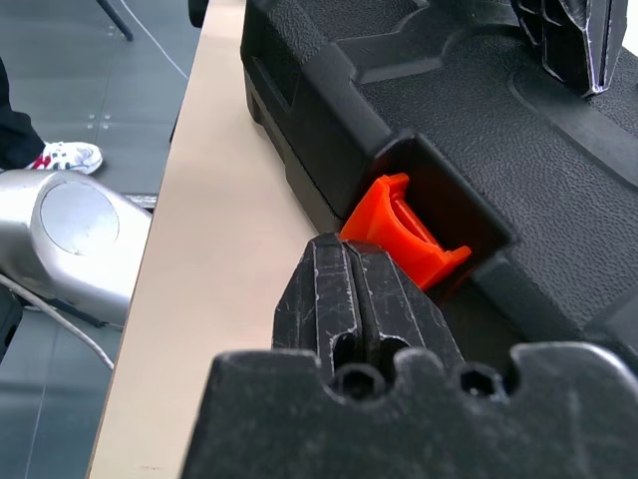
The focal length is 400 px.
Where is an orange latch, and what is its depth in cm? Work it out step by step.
Location: (410, 234)
Opposite edges: (362, 198), (457, 267)
Span in pixels = √((457 − 362)² + (267 − 198)²) = 117 px
Actual span ≈ 3.0 cm
Distance = focal length × actual span ÷ span in pixels = 400 × 3.0 ÷ 117 = 10.3 cm
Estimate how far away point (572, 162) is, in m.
0.11
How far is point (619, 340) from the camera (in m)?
0.08
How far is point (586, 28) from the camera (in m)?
0.12
